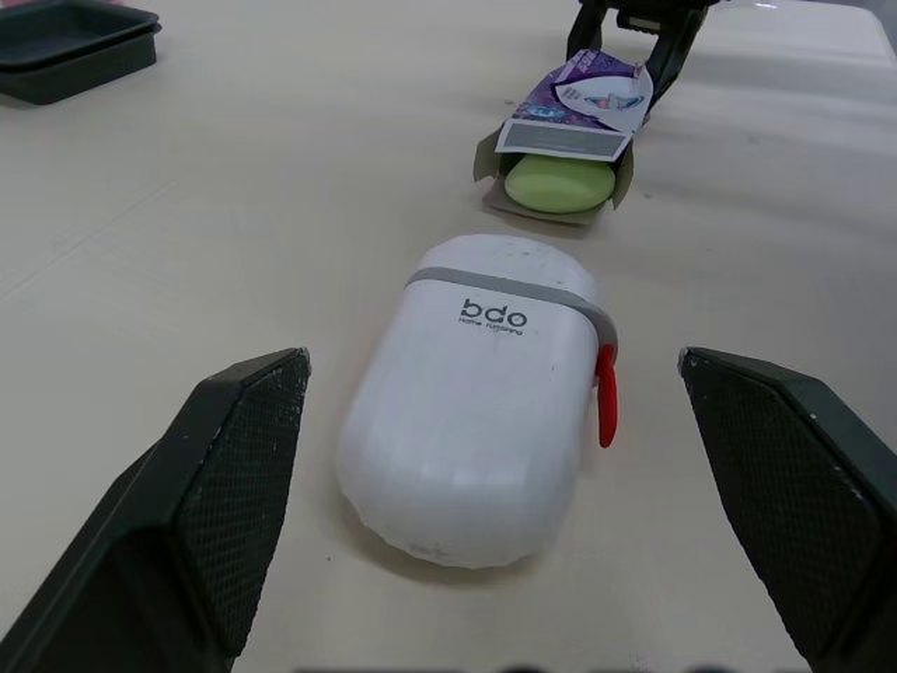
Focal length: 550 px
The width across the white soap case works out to 2.2 in.
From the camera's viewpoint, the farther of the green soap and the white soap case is the green soap.
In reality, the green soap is 0.9 in wide.
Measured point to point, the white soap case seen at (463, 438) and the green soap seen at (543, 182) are 6.3 in apart.
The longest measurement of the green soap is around 1.9 in.
